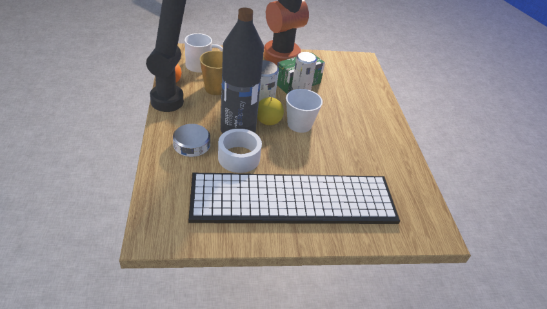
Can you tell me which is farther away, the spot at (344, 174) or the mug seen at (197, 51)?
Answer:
The mug seen at (197, 51).
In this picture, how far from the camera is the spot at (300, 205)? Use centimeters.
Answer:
Roughly 92.7 centimetres.
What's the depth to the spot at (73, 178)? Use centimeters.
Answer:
Roughly 188.6 centimetres.
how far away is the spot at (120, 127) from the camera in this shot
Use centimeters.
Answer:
Roughly 215.1 centimetres.
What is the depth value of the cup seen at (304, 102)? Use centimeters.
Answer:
Roughly 114.4 centimetres.
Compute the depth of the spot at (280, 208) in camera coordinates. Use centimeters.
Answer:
Roughly 91.6 centimetres.
